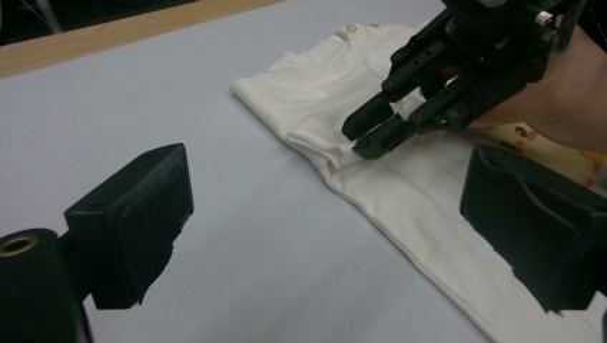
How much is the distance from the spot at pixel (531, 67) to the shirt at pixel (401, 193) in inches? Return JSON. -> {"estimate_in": 4.4}
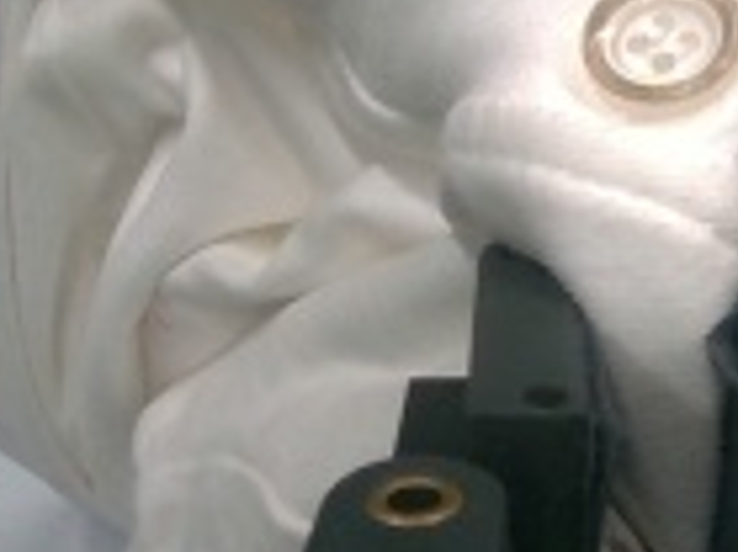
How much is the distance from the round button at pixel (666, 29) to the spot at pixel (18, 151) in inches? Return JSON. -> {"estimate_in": 5.6}
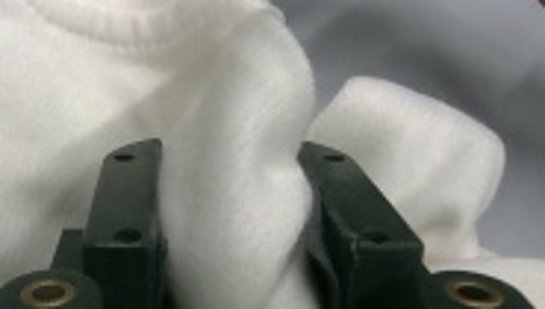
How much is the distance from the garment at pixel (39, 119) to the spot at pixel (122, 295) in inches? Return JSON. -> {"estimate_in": 1.9}
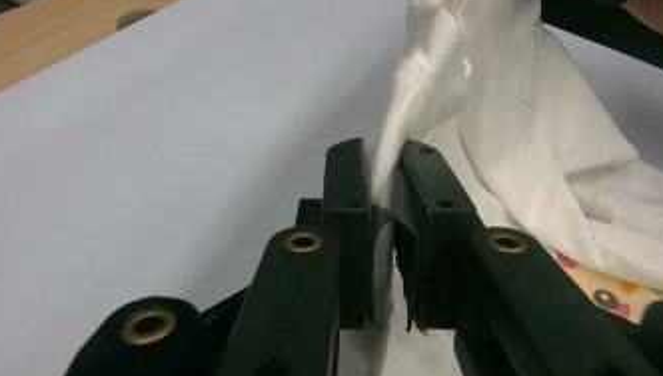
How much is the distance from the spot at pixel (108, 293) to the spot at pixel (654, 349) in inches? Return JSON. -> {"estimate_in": 7.9}
